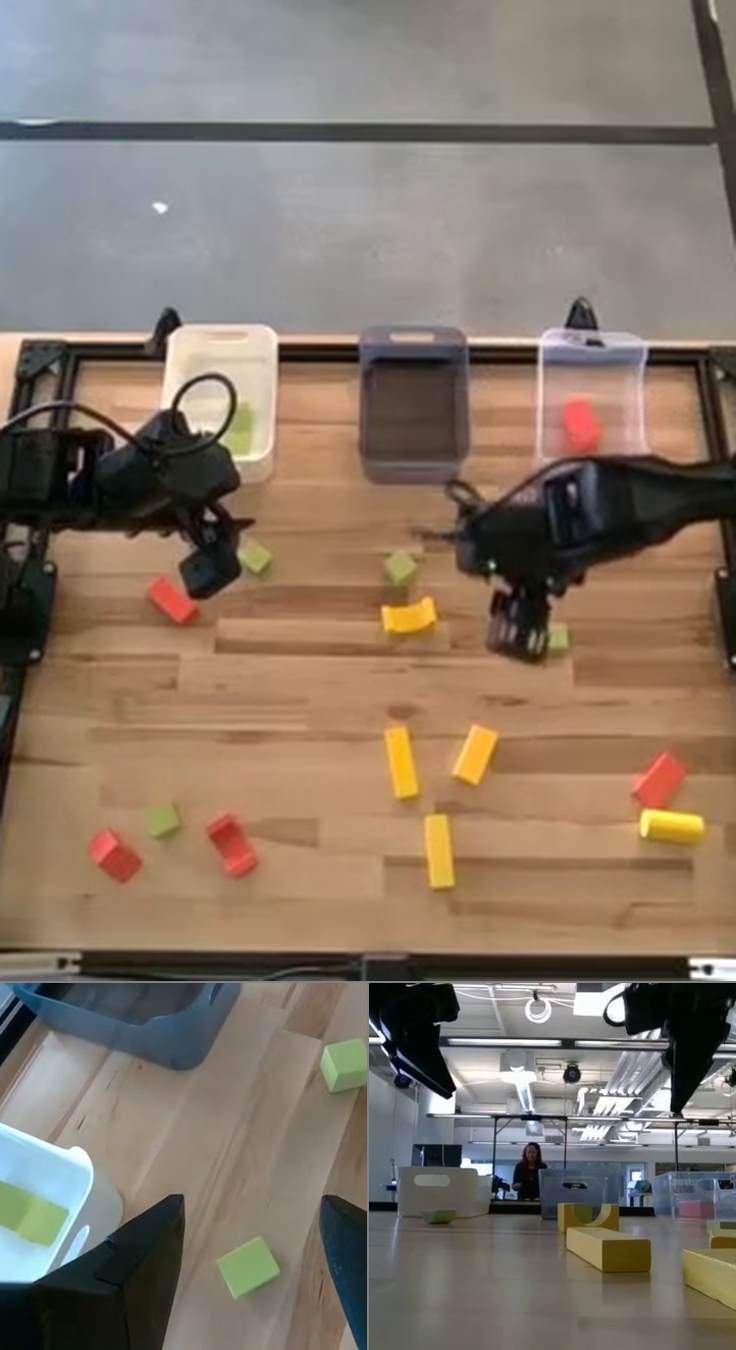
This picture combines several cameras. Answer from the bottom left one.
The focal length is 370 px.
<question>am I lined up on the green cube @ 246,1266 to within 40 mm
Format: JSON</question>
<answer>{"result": false}</answer>
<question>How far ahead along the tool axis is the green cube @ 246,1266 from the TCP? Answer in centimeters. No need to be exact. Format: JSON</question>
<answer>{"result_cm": 11}</answer>
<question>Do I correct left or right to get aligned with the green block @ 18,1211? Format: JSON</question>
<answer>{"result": "left"}</answer>
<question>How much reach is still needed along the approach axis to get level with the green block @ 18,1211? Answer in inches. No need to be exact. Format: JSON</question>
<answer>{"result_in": 6}</answer>
